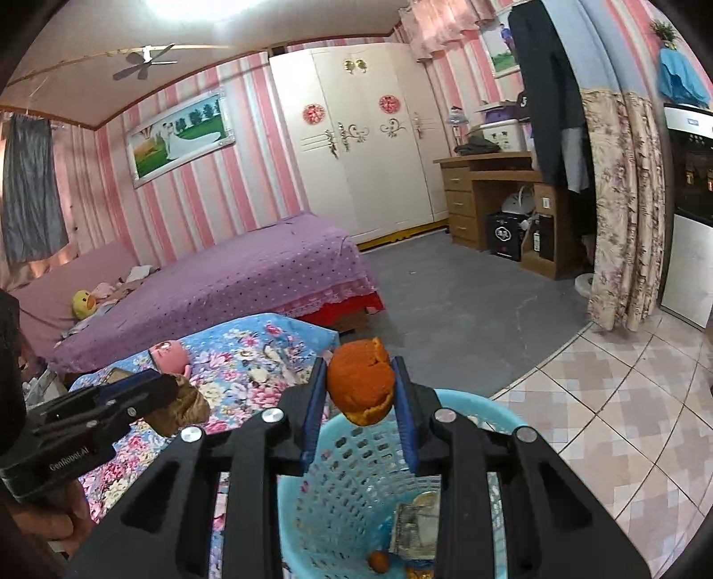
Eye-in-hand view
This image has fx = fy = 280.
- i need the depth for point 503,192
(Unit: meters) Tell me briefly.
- Point 503,192 lies at roughly 1.710 m from the camera.
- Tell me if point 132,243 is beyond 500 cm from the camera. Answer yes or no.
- no
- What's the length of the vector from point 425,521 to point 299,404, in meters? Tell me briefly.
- Straight-line distance, point 425,521 to point 299,404: 0.360 m.
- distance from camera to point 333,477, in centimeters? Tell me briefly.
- The estimated depth of point 333,477 from the camera is 26.7 cm.
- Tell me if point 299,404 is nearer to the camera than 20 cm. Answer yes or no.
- yes
